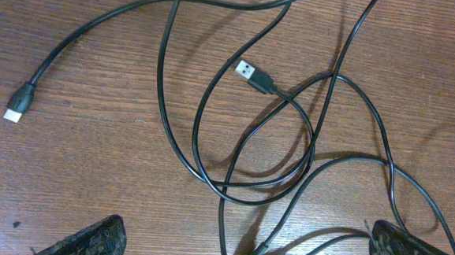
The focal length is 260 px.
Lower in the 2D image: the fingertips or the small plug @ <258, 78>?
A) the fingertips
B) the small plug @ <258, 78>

A)

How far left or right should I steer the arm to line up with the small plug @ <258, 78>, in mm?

Right by 6 mm.

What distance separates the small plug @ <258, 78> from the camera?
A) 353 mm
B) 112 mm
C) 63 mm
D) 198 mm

D)

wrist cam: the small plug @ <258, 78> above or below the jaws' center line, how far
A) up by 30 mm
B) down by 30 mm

A)

